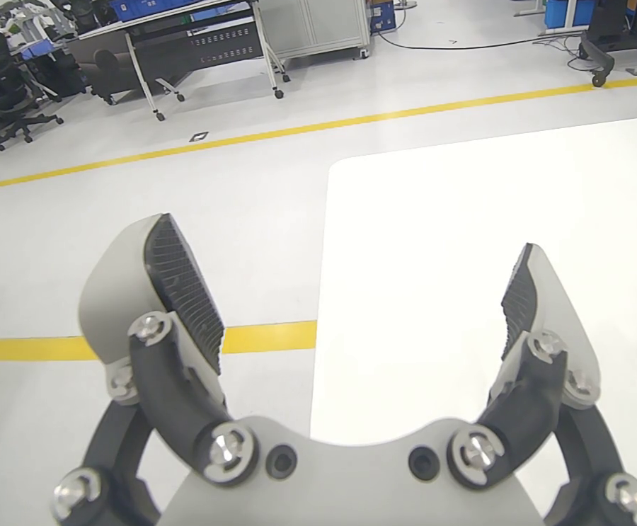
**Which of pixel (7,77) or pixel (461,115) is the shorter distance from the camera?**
Pixel (461,115)

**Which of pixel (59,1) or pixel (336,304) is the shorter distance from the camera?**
Pixel (336,304)

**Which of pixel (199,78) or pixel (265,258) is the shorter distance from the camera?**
Pixel (265,258)

